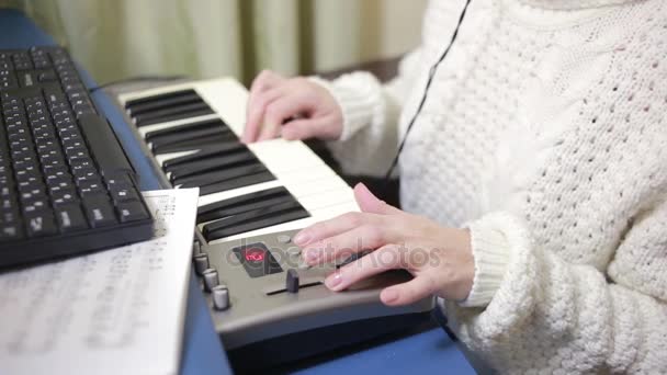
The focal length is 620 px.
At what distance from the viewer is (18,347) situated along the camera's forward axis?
0.37 metres

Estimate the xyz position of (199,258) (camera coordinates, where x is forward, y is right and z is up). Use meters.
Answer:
(0.50, -0.11, -0.06)

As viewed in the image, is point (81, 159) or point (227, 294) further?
point (81, 159)

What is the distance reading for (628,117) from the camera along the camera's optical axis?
24.9 inches

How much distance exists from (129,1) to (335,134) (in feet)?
1.69

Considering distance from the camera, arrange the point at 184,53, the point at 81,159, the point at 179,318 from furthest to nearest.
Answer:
the point at 184,53
the point at 81,159
the point at 179,318

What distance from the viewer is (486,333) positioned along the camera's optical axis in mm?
551

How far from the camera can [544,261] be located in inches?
22.8

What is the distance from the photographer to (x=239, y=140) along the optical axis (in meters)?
0.78

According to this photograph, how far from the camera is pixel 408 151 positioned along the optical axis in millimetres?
874

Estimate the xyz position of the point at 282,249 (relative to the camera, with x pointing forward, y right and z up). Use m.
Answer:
(0.54, -0.04, -0.05)

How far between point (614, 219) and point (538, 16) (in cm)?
26

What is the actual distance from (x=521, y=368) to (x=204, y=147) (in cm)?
43

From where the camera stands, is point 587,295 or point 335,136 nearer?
point 587,295

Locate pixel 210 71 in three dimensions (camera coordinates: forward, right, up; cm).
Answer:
(122, -24, 23)

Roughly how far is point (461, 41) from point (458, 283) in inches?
16.3

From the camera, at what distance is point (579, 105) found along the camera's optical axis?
2.17ft

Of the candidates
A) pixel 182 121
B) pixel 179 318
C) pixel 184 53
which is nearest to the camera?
pixel 179 318

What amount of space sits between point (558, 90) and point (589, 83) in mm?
39

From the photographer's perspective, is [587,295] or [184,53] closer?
[587,295]

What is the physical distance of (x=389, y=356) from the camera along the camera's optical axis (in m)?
0.50

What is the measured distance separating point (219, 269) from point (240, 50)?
829 mm

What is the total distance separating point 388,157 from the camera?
3.24 feet
